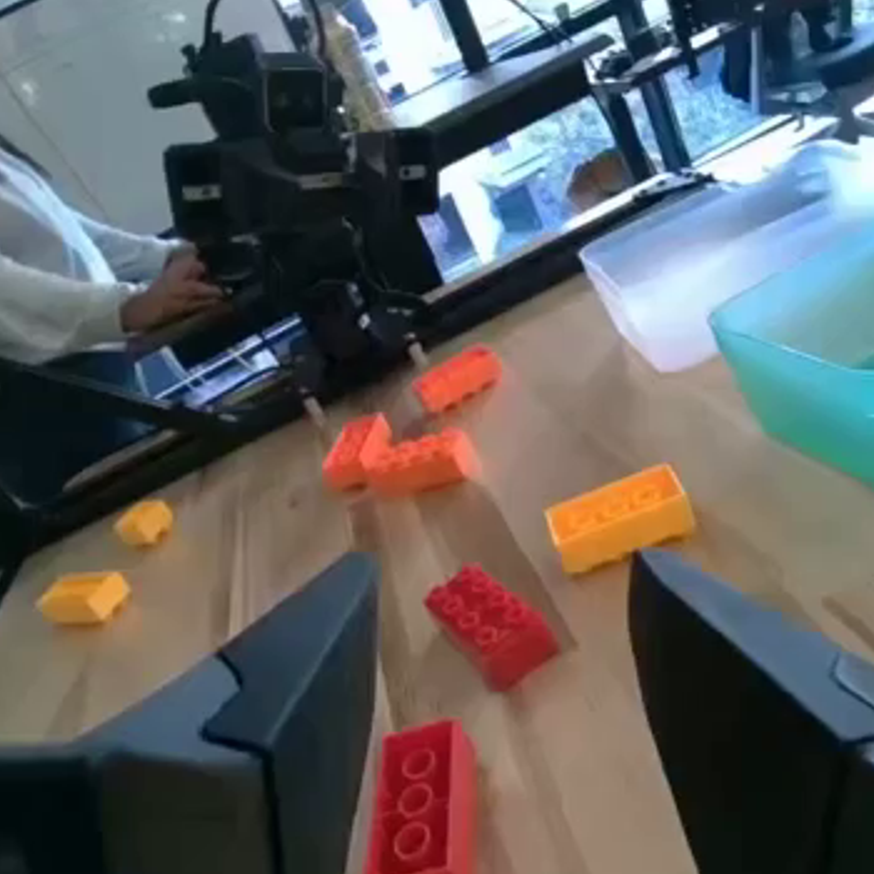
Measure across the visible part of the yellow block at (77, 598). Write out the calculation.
Real size ≈ 6.2 cm
Edge pixels: (41, 598), (126, 598)
Size in the image = 126 - 41 = 85 px
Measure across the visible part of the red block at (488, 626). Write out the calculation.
Real size ≈ 3.2 cm
Edge pixels: (462, 648), (520, 600)
Size in the image = √((520 - 462)² + (648 - 600)²) = 75 px
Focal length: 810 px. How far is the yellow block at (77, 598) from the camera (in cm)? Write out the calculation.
Depth = focal length × real size / size in the image = 810 × 6.2 / 85 = 59.1 cm
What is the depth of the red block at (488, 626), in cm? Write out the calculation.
Depth = focal length × real size / size in the image = 810 × 3.2 / 75 = 34.6 cm
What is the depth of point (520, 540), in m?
0.435
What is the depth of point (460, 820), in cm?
27.8
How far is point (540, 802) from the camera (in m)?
0.288
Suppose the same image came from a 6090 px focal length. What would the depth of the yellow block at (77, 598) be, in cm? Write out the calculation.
Depth = focal length × real size / size in the image = 6090 × 6.2 / 85 = 444.2 cm
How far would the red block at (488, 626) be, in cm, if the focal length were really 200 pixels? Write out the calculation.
Depth = focal length × real size / size in the image = 200 × 3.2 / 75 = 8.5 cm
